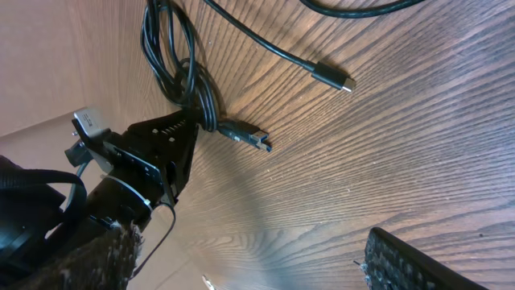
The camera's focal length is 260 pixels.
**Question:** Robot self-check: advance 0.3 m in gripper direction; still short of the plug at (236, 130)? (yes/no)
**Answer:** No

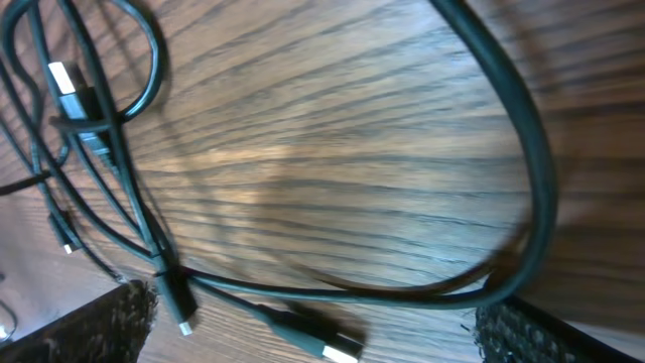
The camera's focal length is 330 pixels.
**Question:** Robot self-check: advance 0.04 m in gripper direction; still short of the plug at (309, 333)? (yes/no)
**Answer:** No

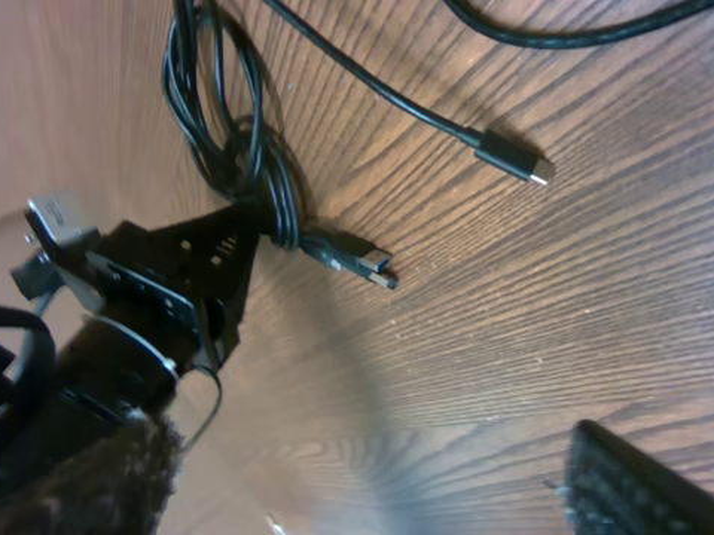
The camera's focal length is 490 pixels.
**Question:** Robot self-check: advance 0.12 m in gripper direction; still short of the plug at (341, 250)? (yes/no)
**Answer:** Yes

